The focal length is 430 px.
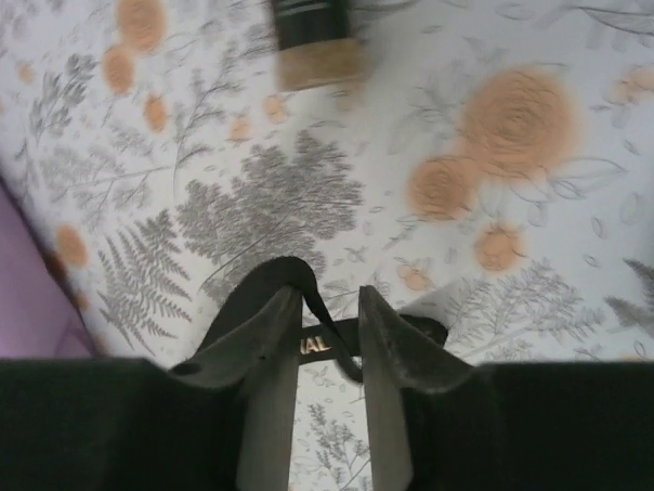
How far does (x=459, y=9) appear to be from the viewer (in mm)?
170

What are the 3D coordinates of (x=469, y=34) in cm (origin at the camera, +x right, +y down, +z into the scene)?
(5.9, -8.7, 17.1)

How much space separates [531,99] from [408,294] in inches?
4.38

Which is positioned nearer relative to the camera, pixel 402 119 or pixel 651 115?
pixel 651 115

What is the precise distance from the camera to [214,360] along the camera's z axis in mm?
80

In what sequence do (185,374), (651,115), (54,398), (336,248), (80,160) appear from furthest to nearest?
(80,160), (336,248), (651,115), (185,374), (54,398)

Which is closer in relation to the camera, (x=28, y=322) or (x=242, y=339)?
(x=242, y=339)

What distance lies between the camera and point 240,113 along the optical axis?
0.785 feet

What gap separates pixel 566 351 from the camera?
7.81 inches

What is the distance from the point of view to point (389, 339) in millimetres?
92

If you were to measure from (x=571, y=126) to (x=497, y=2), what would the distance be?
57 millimetres

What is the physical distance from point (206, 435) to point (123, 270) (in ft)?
1.09

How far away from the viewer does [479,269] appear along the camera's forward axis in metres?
0.20

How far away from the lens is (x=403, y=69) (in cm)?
18.9

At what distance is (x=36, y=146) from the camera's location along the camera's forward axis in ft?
1.14

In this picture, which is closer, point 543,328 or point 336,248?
point 543,328

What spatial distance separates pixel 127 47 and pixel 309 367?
0.769 feet

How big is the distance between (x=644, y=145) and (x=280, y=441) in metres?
0.17

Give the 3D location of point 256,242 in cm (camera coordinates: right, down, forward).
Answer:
(-4.4, -0.2, 26.8)

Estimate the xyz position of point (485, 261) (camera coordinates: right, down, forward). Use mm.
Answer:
(76, 8, 202)

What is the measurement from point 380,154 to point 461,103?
4.5cm

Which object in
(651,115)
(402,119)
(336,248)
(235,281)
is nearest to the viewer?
(651,115)

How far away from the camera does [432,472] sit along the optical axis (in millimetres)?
55
